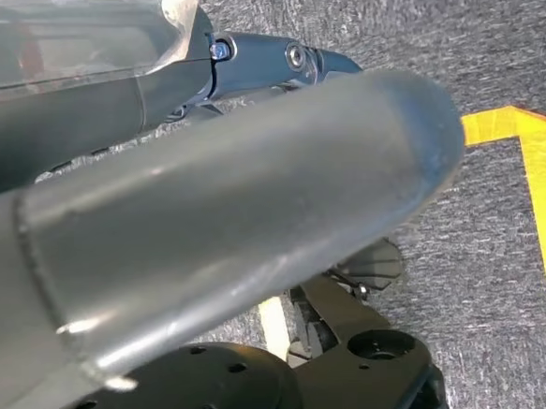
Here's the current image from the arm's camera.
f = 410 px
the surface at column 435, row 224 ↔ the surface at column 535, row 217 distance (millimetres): 64
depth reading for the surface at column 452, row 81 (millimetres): 272
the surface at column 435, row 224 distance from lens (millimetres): 289
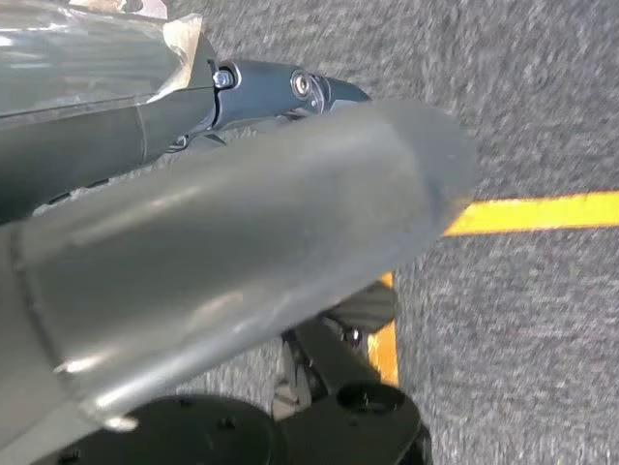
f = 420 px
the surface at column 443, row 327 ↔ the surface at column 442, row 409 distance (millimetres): 63
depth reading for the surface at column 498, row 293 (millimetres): 296
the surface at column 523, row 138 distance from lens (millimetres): 280
